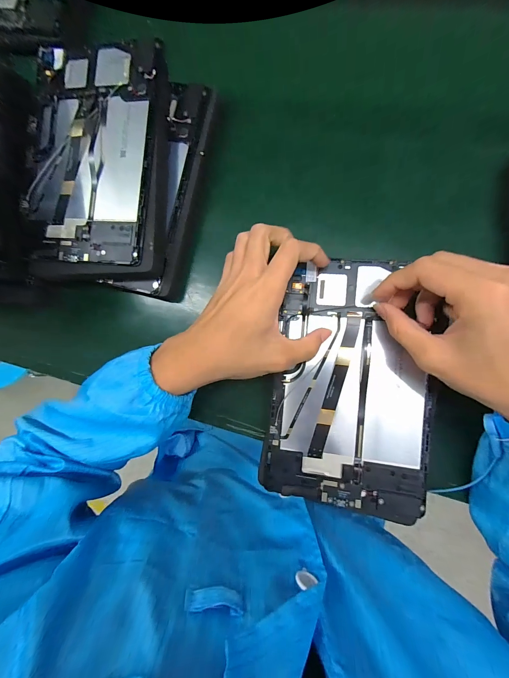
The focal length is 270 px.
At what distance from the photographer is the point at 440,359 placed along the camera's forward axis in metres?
0.206

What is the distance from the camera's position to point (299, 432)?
27.6cm

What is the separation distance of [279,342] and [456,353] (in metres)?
0.133

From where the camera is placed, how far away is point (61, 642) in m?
0.144

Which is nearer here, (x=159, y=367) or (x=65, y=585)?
(x=65, y=585)

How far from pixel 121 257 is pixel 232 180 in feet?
0.515

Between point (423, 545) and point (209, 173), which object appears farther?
point (423, 545)

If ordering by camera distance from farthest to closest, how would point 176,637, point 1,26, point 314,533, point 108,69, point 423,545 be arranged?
1. point 423,545
2. point 1,26
3. point 108,69
4. point 314,533
5. point 176,637

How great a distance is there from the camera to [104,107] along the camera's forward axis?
0.971 ft

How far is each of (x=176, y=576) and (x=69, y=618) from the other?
0.068 m

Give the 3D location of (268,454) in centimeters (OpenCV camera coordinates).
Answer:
(1.4, 11.8, 27.9)

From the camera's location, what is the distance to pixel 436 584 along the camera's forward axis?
0.820 ft

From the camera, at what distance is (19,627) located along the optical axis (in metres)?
0.139

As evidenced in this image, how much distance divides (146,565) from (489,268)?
320mm

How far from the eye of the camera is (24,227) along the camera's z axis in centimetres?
29.4

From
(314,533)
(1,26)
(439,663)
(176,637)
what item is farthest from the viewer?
(1,26)

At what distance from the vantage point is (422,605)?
22.9 centimetres

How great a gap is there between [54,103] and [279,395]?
0.407m

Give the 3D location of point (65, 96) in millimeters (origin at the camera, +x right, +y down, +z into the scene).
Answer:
(-210, -269, 303)

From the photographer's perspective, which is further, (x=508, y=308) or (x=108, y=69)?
(x=108, y=69)

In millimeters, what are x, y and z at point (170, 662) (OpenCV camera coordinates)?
(-47, 182, 154)

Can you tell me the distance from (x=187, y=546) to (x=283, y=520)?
0.104m

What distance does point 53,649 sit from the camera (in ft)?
0.458
